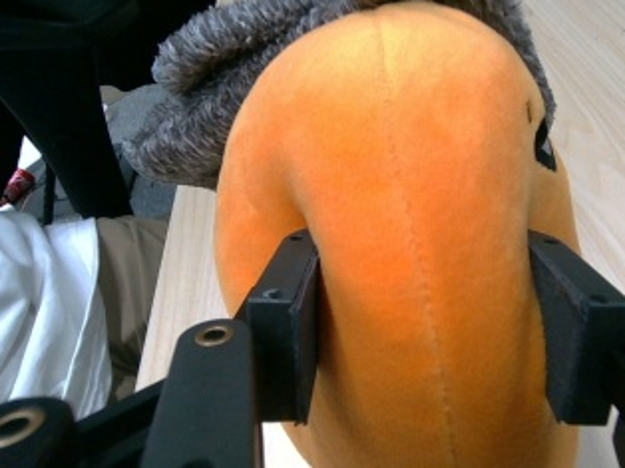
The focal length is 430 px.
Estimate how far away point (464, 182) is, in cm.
7.9
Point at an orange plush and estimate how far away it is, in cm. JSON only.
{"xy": [381, 154], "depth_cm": 8.0}
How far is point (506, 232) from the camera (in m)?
0.08
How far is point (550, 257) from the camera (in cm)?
8.4
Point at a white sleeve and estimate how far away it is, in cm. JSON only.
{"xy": [32, 353], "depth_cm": 25.5}
